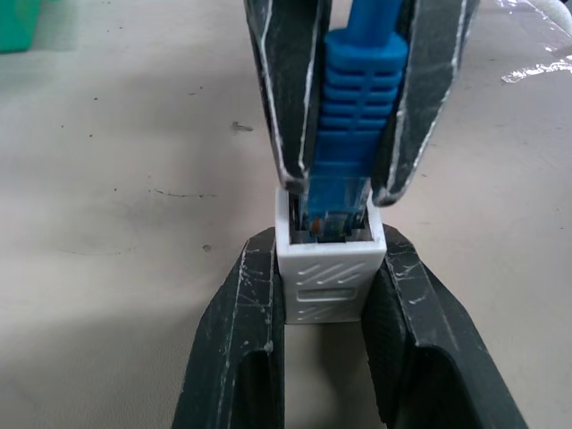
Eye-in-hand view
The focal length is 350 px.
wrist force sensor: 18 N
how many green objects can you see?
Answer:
just one
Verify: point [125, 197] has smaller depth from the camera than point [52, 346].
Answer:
No
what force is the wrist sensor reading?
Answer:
18 N
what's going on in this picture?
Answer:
two pairs of worn black gripper fingers are over a pale surface, one holding a white coupler and the other holding a blue cable with its clear plug at the coupler's opening.
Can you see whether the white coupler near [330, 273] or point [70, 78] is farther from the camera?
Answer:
Point [70, 78]
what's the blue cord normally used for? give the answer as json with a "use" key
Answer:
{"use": "connecting devices to a wired network"}
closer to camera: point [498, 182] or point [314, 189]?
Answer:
Point [314, 189]
